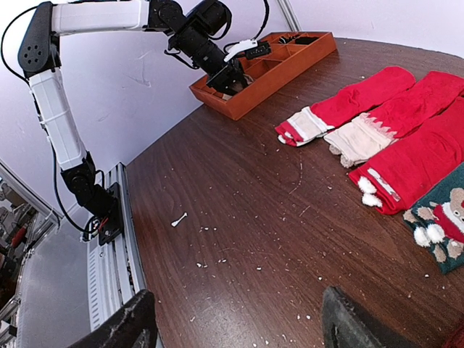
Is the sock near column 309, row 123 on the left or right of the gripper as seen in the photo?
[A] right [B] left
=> A
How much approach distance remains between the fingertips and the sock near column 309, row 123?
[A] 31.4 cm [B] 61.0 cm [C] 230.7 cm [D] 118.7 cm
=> A
